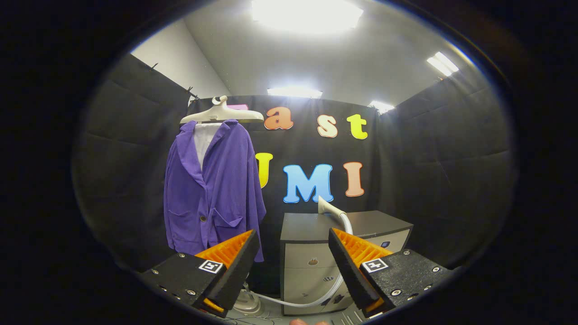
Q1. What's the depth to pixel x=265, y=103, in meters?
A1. 1.109 m.

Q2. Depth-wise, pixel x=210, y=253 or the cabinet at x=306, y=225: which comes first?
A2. Pixel x=210, y=253.

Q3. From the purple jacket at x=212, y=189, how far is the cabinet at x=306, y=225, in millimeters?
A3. 372 mm.

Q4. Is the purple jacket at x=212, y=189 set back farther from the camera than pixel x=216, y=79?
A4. No.

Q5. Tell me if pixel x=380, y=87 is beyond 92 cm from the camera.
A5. Yes.

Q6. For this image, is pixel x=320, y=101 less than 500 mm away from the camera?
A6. No.

